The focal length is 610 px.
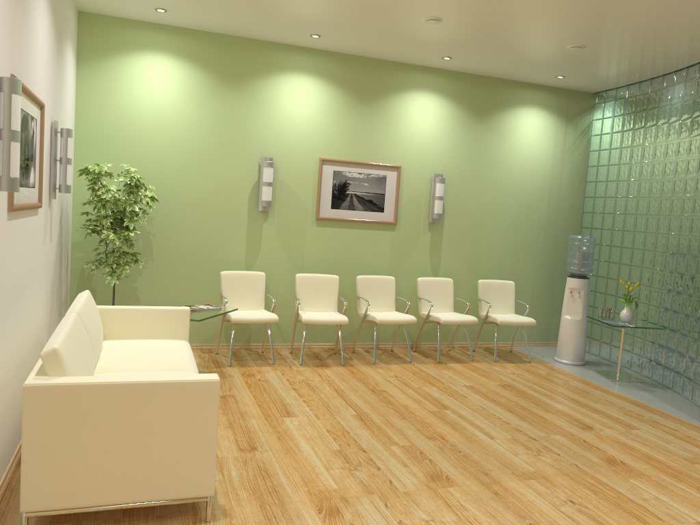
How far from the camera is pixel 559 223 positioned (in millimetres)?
7938

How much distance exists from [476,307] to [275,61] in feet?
12.5

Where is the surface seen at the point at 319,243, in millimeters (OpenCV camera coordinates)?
(-347, -214, 6906)

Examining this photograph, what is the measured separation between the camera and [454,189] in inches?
291

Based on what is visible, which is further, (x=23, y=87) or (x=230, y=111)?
(x=230, y=111)

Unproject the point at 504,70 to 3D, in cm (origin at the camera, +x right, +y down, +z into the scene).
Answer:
(179, -223, 704)

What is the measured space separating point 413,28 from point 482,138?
2.15 m

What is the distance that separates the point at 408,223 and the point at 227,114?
2418 millimetres

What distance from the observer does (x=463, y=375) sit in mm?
6254

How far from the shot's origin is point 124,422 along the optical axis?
286cm

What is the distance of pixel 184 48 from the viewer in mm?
6223

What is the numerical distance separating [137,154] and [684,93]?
5.72 metres

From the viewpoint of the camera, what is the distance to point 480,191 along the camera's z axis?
7.51m

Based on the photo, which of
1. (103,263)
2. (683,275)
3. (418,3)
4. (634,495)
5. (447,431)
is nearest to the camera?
(634,495)

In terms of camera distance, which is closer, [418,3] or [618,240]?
[418,3]

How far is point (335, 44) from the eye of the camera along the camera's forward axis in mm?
6443

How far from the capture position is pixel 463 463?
13.1 feet

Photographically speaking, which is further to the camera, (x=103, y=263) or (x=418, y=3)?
(x=103, y=263)

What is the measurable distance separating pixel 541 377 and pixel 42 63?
5.34 m

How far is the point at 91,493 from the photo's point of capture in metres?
2.85

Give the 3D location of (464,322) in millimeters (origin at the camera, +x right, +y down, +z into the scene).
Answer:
(1281, 677, 6781)

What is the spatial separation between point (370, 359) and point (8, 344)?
4.02m

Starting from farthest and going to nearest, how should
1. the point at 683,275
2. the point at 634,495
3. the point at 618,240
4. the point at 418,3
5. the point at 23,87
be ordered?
the point at 618,240 → the point at 683,275 → the point at 418,3 → the point at 634,495 → the point at 23,87
